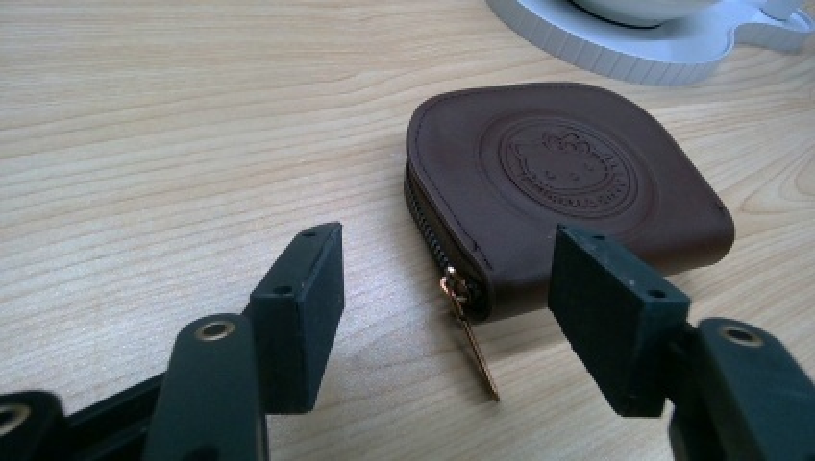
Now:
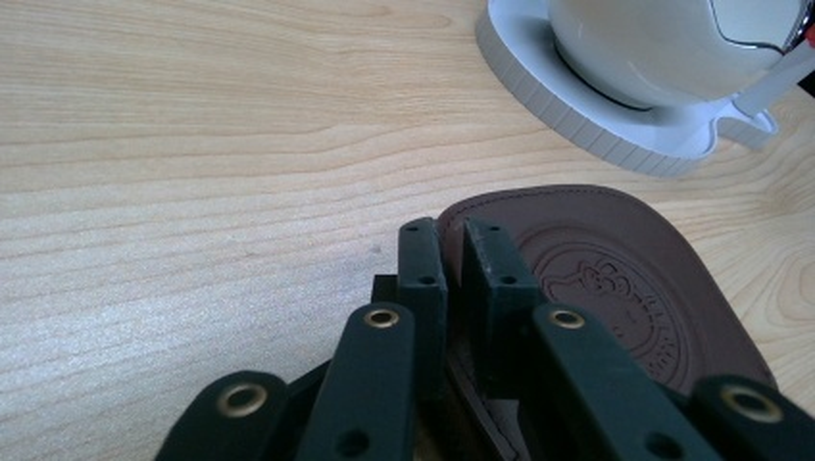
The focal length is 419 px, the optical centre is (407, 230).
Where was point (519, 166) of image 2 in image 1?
hidden
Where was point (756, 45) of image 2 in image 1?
out of view
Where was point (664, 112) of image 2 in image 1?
[675, 25]
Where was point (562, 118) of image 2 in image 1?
[563, 45]
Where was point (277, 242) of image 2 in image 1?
[322, 154]
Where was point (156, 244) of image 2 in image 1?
[238, 159]
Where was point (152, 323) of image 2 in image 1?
[242, 205]
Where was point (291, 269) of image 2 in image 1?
[333, 170]
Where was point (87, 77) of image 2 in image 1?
[179, 60]
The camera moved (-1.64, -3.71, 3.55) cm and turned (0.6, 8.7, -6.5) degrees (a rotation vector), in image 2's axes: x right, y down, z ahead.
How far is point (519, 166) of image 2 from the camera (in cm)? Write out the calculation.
Same point in image 1: hidden, so can't triangulate
Depth by eye ≈ 19.2 cm
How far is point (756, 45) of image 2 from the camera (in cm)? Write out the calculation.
Same point in image 1: out of view, so can't triangulate
Depth by eye ≈ 18.9 cm
